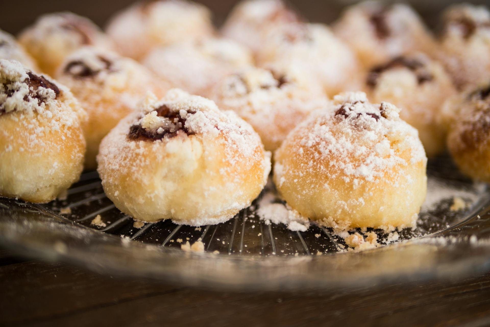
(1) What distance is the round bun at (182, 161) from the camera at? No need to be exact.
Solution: 16 cm
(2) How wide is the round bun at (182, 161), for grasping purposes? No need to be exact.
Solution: 6 cm
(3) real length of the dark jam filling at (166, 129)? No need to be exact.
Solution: 3 cm
